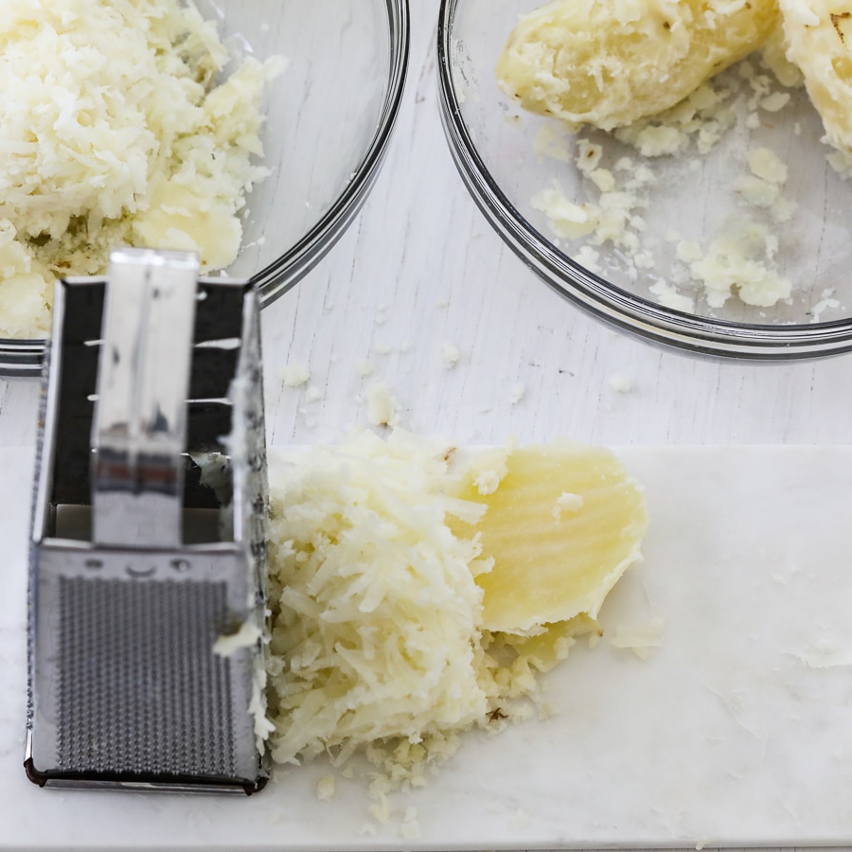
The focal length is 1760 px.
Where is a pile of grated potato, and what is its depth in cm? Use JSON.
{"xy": [396, 610], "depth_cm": 58.1}
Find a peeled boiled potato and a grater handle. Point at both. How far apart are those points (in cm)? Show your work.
Peeled boiled potato: pixel (552, 533), depth ~ 62.3 cm
Grater handle: pixel (143, 397), depth ~ 46.2 cm
Offset across the image ~ 12.7 cm
Depth offset = 62.3 - 46.2 = 16.1 cm
Distance = sqrt(offset across the image**2 + depth offset**2) = sqrt(12.7**2 + 16.1**2) = 20.5 cm
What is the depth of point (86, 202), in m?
0.63
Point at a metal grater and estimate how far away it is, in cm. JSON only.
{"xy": [148, 535], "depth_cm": 48.4}
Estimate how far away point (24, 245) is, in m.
0.63
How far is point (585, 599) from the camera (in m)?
0.61
